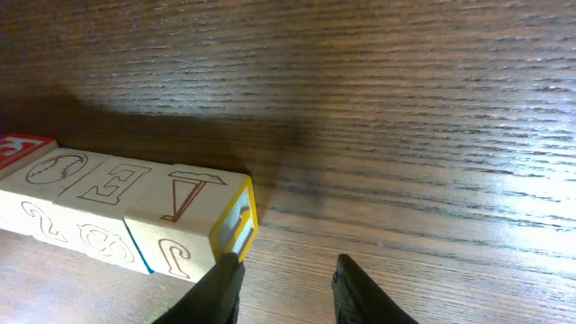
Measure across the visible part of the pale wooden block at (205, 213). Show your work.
Physical size ≈ 4.2 cm
Edges: (139, 246), (252, 190)
Size in pixels = √((252 - 139)² + (246 - 190)²) = 126 px
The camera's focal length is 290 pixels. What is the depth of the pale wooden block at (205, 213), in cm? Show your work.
Depth = focal length × physical size / size in pixels = 290 × 4.2 / 126 = 9.7 cm
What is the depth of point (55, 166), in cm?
11.8
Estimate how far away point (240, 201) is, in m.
0.102
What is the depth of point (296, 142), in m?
0.092
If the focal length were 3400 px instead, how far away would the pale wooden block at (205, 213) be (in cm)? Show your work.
Depth = focal length × physical size / size in pixels = 3400 × 4.2 / 126 = 113.3 cm
